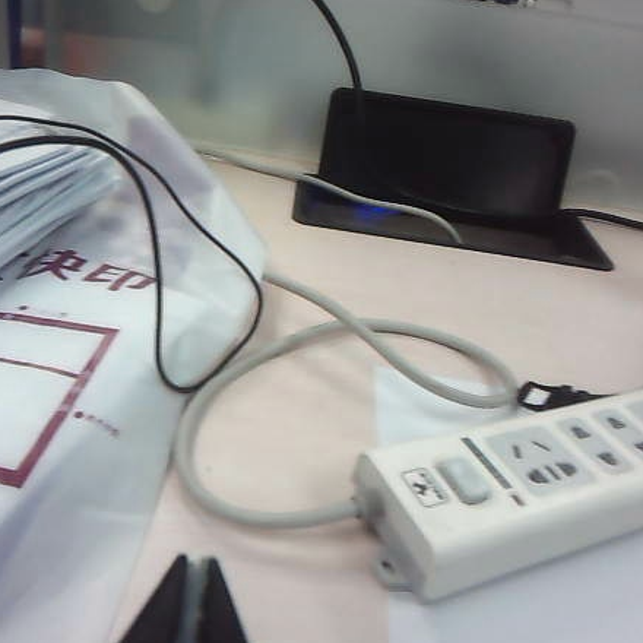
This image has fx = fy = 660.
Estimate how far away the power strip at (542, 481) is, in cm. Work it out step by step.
Physical size ≈ 6.0 cm
Endpoints: (528, 417), (559, 554)
Size in pixels = √((559 - 528)² + (554 - 417)²) = 140 px
Distance from the camera = focal length × physical size / size in pixels = 660 × 6.0 / 140 = 28.3 cm
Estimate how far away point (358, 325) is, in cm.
35.9
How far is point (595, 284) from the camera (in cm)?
51.4
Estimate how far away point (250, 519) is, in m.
0.277
